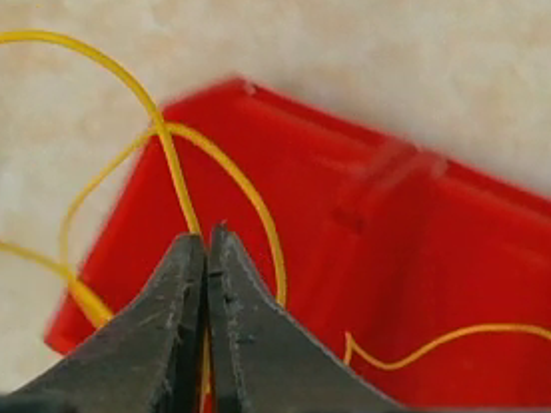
Question: Which of these two is further from the camera: the spot at (516, 68), the spot at (254, 14)?
Answer: the spot at (254, 14)

Question: Along the viewing direction, how far away is the spot at (0, 406)?
Answer: 3.4 centimeters

Question: The spot at (192, 48) from the spot at (254, 14), distance?
Answer: 4.7 centimeters

Question: The spot at (10, 388) vs the spot at (402, 196): is the first one farther from the camera?
Answer: yes

Question: Could you estimate how far the spot at (218, 330) is from the camera?
Answer: 9.9 centimeters

